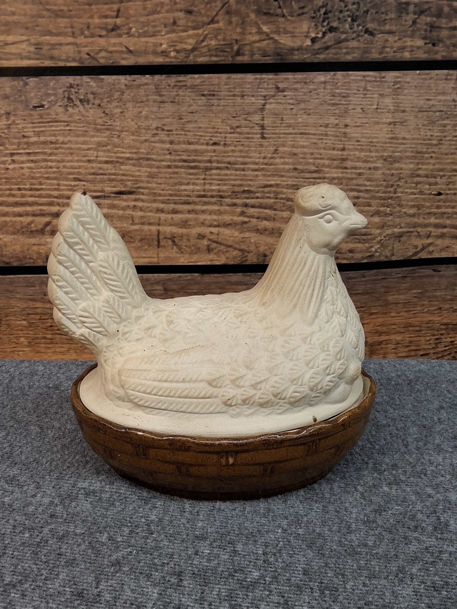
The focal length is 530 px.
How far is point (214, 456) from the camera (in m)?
0.365
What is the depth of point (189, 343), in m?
0.292
